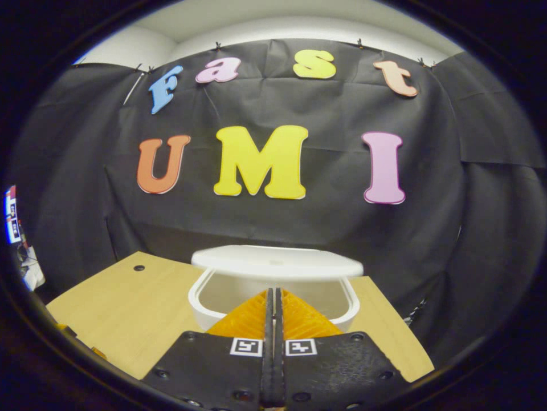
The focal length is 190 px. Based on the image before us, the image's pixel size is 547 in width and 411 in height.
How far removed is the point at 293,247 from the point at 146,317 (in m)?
0.61

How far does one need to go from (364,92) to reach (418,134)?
296 mm

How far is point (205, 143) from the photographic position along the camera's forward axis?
0.67m

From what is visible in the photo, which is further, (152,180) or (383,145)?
(152,180)

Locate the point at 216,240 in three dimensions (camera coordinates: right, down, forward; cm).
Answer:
(-23.2, 16.0, 70.4)

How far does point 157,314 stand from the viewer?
0.37m

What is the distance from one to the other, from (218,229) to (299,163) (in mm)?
427

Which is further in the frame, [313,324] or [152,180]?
[152,180]

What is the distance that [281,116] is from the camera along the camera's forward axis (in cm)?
62.7

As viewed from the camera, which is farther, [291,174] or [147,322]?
[291,174]

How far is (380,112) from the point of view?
1.779 ft

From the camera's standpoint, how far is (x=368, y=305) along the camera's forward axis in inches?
18.92

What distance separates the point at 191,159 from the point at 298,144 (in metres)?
0.44

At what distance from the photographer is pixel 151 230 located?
72.6 cm

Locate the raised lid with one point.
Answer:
(275, 261)

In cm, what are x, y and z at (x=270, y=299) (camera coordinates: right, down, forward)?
(-0.3, 8.3, 12.5)

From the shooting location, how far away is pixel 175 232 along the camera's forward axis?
0.71 m

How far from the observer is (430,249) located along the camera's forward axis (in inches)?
21.73
